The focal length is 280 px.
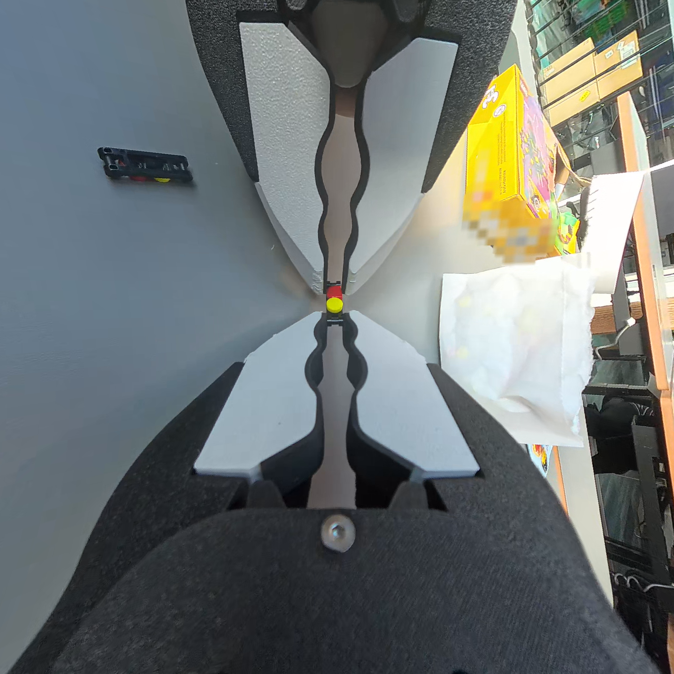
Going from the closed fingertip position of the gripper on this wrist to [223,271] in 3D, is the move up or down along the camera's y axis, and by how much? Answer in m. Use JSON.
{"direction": "up", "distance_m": 0.019}

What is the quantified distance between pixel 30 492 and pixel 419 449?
115mm

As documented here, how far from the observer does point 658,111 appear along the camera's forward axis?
8.163 feet

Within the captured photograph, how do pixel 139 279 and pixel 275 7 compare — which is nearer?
pixel 275 7

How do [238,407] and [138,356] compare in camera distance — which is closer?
[238,407]

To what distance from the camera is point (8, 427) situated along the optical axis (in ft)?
0.274

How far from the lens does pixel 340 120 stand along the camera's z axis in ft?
0.582

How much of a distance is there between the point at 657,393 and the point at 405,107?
1.811 metres

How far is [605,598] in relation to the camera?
0.150 feet

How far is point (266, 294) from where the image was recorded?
13.8cm

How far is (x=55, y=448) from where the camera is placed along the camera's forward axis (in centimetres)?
8.9

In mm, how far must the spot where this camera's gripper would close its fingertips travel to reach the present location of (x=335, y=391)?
44

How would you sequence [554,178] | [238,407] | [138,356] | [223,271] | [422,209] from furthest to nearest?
[554,178] > [422,209] > [223,271] > [138,356] > [238,407]

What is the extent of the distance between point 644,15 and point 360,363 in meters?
4.498

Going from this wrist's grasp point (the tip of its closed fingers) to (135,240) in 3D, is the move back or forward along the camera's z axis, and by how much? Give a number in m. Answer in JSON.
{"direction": "back", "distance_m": 0.037}

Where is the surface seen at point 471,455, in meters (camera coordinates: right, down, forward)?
(0.032, 0.028, 0.067)

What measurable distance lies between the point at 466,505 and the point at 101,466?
0.370 feet

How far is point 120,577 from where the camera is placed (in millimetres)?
47

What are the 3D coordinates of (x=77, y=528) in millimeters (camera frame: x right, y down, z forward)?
(-83, 61, 91)

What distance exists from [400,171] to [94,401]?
133 mm

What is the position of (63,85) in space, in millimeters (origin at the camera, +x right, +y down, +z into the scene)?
(-94, -86, 97)

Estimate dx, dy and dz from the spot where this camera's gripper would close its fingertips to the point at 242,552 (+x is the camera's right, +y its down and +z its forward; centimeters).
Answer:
(-1.5, 4.6, -9.7)

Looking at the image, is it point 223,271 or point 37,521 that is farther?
point 223,271

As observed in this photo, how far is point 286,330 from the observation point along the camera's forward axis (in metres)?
0.111

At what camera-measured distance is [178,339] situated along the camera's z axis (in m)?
0.113

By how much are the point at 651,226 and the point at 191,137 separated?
1969 millimetres

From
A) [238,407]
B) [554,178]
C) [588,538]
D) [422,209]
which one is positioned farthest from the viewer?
[588,538]
